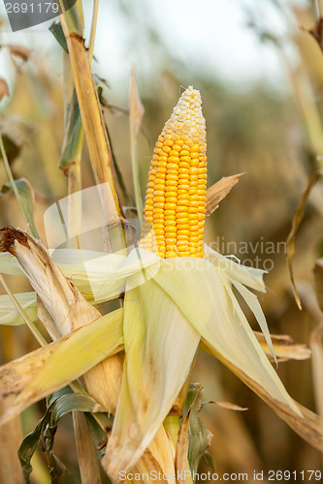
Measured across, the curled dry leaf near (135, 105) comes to 0.5 in.
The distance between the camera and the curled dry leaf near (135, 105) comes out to 25.4 in.
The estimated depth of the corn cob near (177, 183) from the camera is 20.9 in.
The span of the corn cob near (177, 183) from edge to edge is 1.9 in.
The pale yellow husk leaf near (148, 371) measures 1.7 in across.
